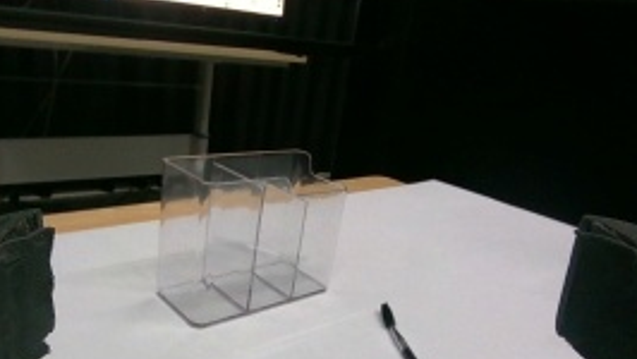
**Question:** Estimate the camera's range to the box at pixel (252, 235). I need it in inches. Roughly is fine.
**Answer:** 13

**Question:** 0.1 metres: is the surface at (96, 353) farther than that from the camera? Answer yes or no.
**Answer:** yes

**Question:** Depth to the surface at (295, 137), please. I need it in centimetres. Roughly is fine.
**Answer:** 282

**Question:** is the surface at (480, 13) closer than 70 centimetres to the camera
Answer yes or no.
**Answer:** no

